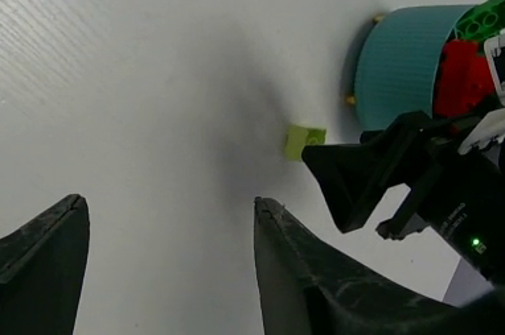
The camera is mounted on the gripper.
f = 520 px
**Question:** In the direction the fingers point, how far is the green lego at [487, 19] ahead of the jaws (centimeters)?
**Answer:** about 31.0 centimeters

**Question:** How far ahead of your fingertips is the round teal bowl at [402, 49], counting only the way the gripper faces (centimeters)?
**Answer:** about 28.5 centimeters

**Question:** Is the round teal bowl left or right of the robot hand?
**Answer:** right

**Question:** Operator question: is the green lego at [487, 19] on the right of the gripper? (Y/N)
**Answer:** Y

